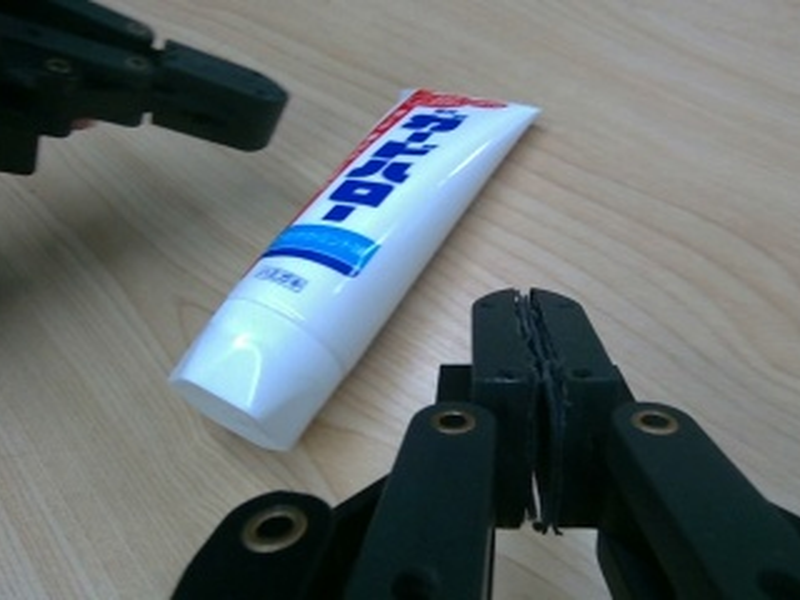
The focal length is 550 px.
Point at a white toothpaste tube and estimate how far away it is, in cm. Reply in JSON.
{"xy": [298, 318], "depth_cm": 13.9}
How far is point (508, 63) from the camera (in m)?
0.243
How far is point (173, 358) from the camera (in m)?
0.179
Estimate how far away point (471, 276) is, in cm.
18.1
